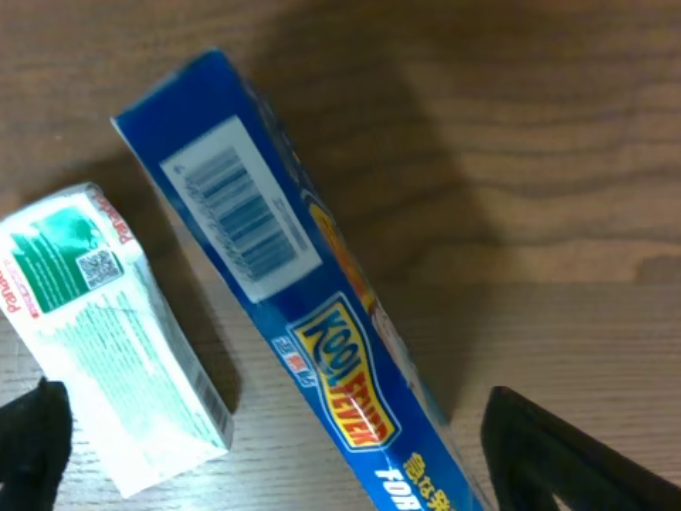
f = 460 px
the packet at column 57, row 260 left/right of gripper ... Left
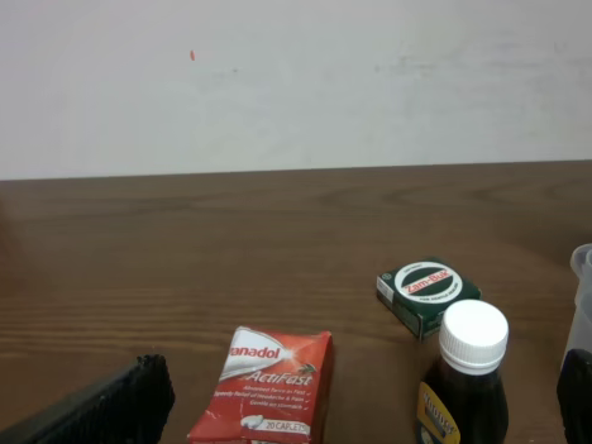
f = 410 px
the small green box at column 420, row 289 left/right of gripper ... Right
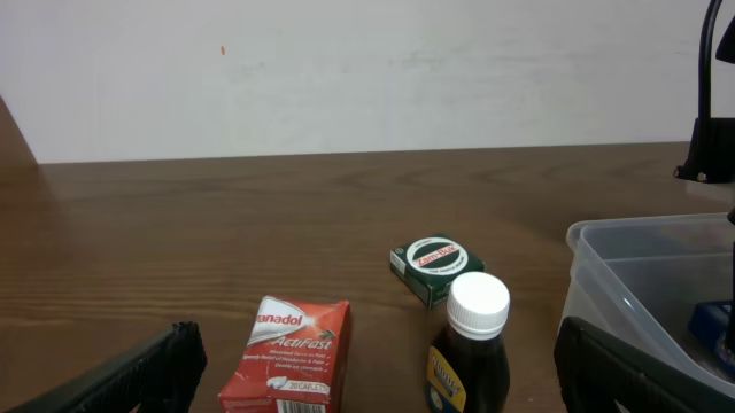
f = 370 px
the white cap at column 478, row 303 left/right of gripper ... Right
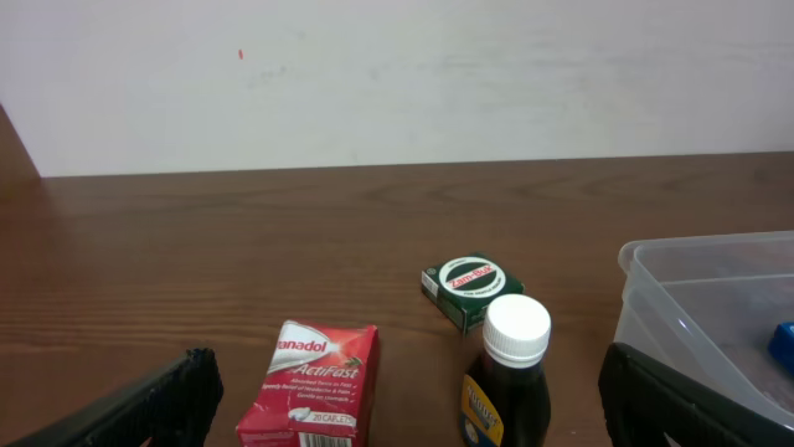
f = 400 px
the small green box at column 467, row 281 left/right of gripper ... Right
